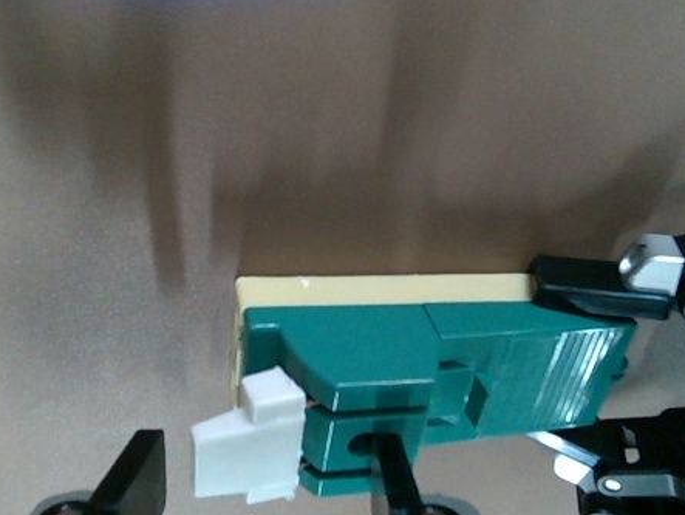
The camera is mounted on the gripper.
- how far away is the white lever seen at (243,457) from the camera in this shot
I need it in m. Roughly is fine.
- approximately 0.15m
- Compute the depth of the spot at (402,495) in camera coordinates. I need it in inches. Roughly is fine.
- approximately 5in
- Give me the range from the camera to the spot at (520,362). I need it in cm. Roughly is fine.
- approximately 17cm
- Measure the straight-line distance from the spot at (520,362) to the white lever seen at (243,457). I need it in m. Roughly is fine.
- approximately 0.08m
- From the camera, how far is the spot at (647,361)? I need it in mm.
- approximately 236mm
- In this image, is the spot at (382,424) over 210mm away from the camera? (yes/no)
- no
